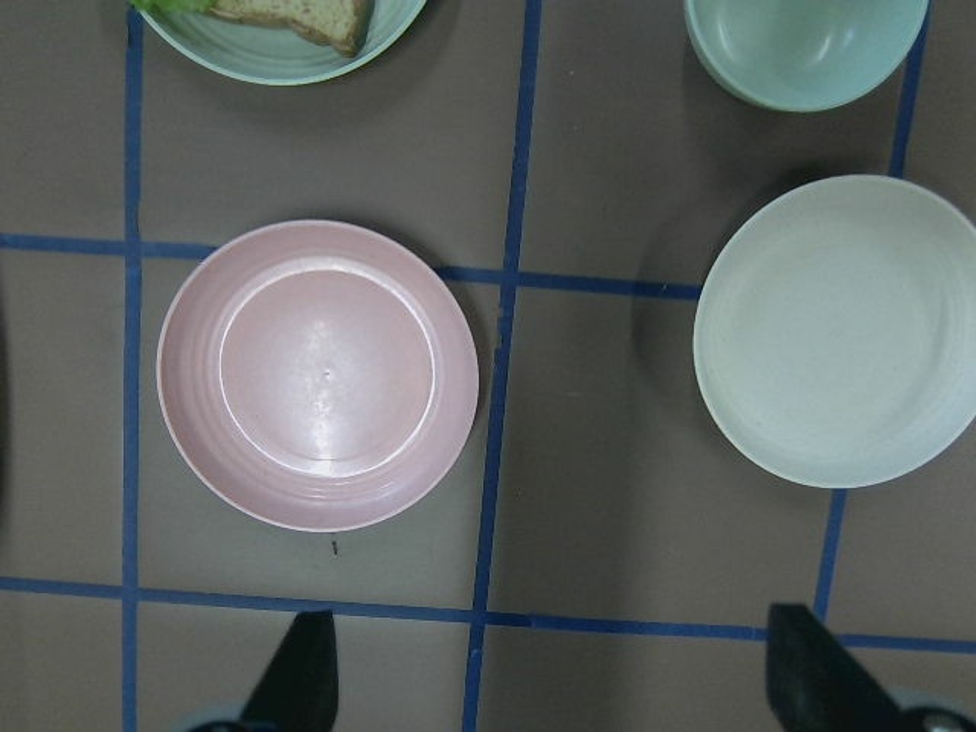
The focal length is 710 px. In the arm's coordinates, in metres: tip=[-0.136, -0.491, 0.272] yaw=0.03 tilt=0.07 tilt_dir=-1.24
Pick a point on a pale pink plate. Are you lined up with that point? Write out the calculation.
Pale pink plate: at (316, 365)
Where the gripper would land: (503, 367)
Error right in the image ≈ -0.125 m
Error up in the image ≈ 0.006 m
Image right, in the arm's axes = (cos(yaw), sin(yaw)) = (cos(0.03), sin(0.03)) = (1.000, 0.030)
Image up, in the arm's axes = (-sin(yaw), cos(yaw)) = (-0.030, 1.000)
Move = error right × image right + error up × image up = -0.125 × (1.000, 0.030) + 0.006 × (-0.030, 1.000) = (-0.125, 0.002) m
New position = tip + move = (-0.136, -0.491) + (-0.125, 0.002) = (-0.261, -0.489) m
Length of the move = √((-0.125)² + 0.002²) = 0.125 m
Lined up (within 0.02 m)? 0.125 ≥ 0.02, so no
